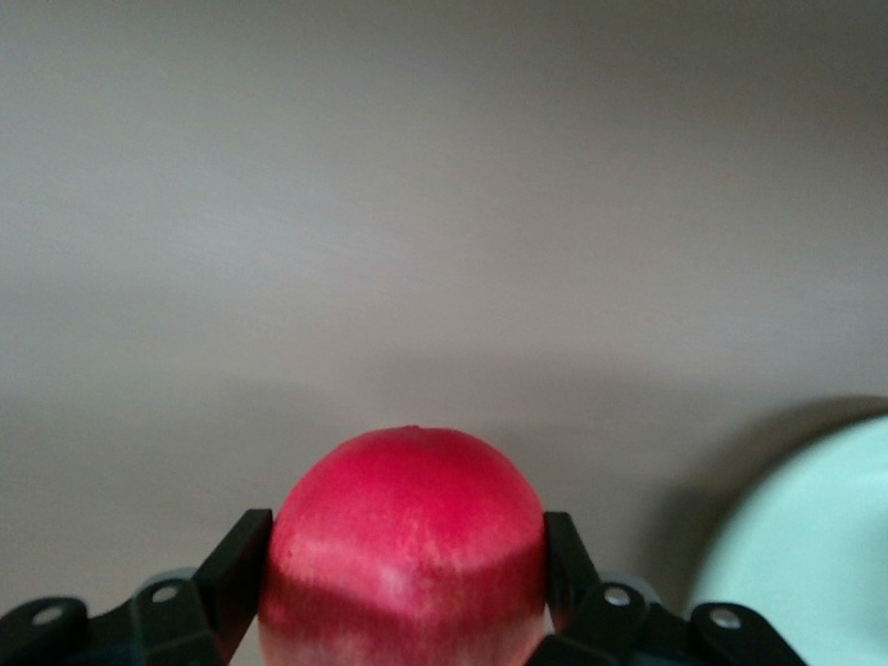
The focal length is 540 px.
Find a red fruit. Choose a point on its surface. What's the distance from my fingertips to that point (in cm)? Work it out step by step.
Where the fingertips would meet: pixel (412, 530), depth ≈ 16.4 cm
Red fruit: pixel (408, 544), depth ≈ 11.8 cm
Ahead = object depth - fingertip depth = 11.8 - 16.4 = -4.6 cm
Right of the fingertips ≈ 0.2 cm
Down from the fingertips ≈ -1.3 cm
Total distance = sqrt(ahead^2 + right^2 + down^2) = sqrt((-4.6)^2 + 0.2^2 + (-1.3)^2) = 4.8 cm
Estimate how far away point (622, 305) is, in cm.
25.6
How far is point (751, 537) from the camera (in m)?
0.248
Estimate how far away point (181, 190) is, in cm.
25.5
